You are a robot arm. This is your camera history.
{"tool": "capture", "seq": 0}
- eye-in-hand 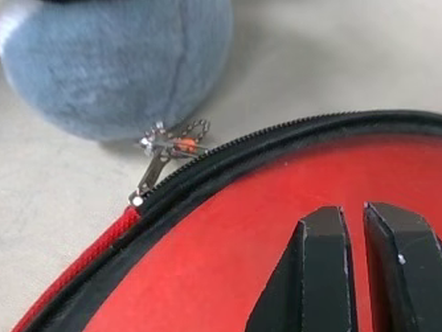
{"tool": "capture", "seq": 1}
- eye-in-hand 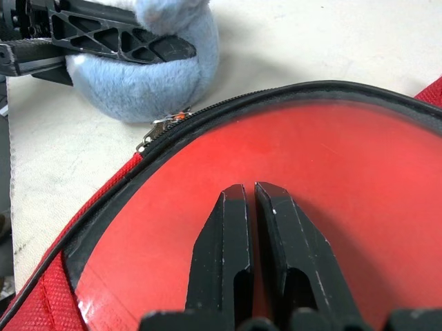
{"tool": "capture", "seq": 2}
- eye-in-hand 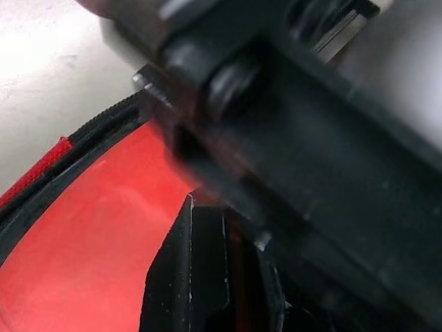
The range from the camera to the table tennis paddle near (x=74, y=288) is 9.7 cm.
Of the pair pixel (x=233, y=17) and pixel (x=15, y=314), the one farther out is pixel (x=15, y=314).
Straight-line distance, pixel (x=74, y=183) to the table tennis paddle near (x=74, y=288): 3.3 cm.
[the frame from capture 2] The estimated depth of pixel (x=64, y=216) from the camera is 11.1 cm.
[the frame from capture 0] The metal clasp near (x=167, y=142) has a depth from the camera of 19.7 cm.
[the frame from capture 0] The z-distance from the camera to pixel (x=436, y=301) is 6.5 cm.
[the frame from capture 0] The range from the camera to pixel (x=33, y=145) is 22.0 cm.
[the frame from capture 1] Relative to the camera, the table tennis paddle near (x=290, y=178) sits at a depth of 10.7 cm.
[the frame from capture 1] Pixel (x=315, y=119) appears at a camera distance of 12.1 cm.
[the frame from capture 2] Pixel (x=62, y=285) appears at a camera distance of 9.7 cm.
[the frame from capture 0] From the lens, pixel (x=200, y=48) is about 18.2 cm away.
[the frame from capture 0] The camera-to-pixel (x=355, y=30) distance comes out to 22.4 cm.
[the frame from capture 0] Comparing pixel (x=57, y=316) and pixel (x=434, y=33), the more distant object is pixel (x=434, y=33).
